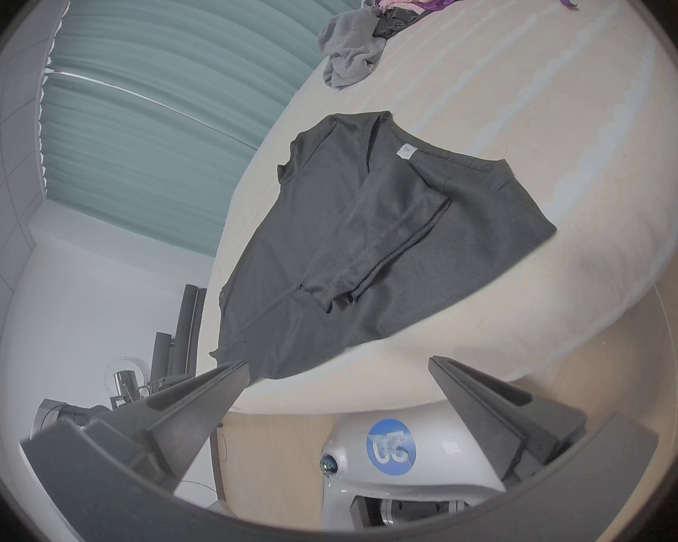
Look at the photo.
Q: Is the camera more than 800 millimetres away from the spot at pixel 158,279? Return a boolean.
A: True
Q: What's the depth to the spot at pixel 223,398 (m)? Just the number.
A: 0.068
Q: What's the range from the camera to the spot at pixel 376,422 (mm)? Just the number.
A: 281
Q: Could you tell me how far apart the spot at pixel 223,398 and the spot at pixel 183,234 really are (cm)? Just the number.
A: 270.9
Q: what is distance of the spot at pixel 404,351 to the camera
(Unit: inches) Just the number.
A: 5.0
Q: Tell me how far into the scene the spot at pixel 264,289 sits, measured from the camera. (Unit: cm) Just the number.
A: 31.6
